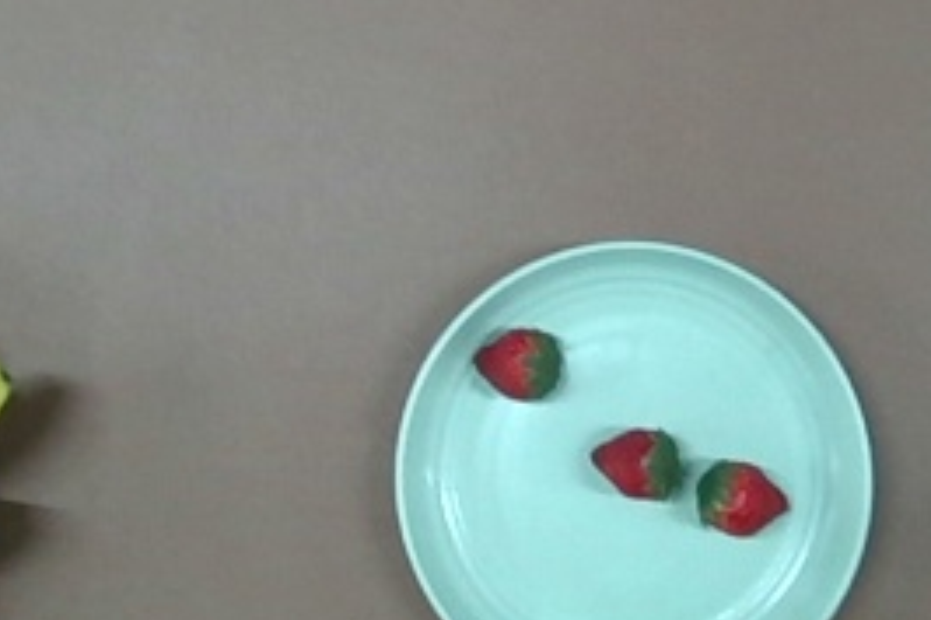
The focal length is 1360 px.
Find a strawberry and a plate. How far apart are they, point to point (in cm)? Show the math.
Strawberry: at (736, 492), depth ~ 56.2 cm
Plate: at (621, 607), depth ~ 58.4 cm
Gap across the image ~ 7.1 cm
Depth gap = 58.4 - 56.2 = 2.2 cm
Total distance = sqrt(gap across the image**2 + depth gap**2) = sqrt(7.1**2 + 2.2**2) = 7.4 cm
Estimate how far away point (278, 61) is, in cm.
61.7
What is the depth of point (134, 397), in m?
0.61
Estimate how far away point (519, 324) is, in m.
0.59
